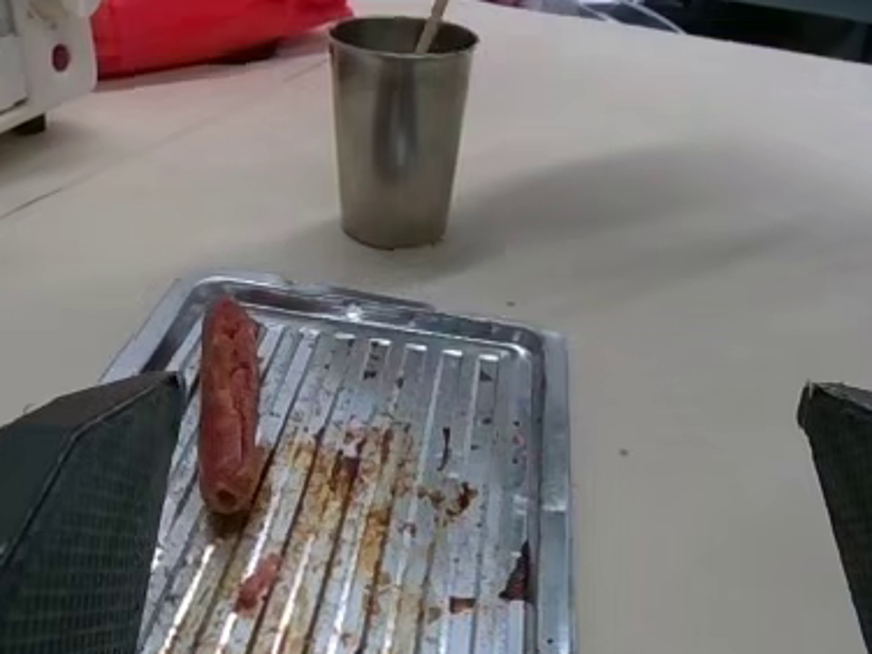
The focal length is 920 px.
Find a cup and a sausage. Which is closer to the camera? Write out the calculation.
Cup: pixel (397, 100), depth ≈ 36.0 cm
Sausage: pixel (233, 460), depth ≈ 24.5 cm
Depths: 24.5 < 36.0
Answer: sausage
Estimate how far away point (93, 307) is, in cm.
33.4
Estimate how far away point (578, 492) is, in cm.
26.1
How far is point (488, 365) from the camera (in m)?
0.31
